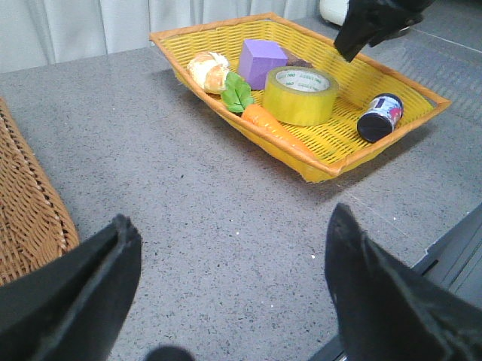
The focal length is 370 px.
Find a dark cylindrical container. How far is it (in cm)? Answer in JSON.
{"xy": [379, 116], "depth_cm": 49.9}
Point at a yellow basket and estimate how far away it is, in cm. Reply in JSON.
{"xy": [346, 136], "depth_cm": 53.9}
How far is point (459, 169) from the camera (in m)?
0.510
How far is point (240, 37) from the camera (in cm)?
69.4
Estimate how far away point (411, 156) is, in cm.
52.6
